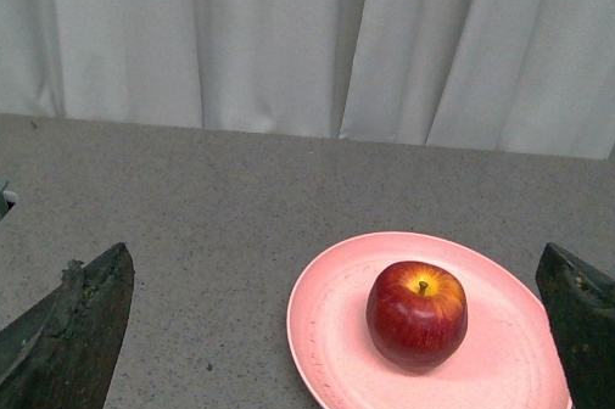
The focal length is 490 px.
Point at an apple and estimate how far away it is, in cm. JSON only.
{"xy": [417, 302], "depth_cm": 35.9}
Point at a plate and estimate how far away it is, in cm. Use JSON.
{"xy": [496, 399], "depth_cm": 37.1}
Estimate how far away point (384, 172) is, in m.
0.64
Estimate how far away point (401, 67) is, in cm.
64.7
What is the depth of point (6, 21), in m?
0.65
